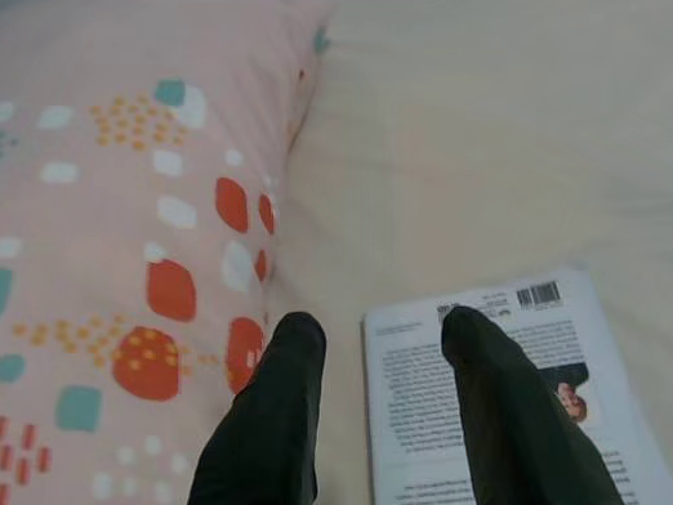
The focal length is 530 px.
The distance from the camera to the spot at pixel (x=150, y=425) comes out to 20 cm.
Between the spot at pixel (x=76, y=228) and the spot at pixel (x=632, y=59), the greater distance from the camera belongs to the spot at pixel (x=632, y=59).
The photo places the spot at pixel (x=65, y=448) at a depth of 18 cm.
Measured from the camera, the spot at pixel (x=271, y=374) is 8 cm away.
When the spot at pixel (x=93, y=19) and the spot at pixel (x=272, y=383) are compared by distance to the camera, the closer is the spot at pixel (x=272, y=383).
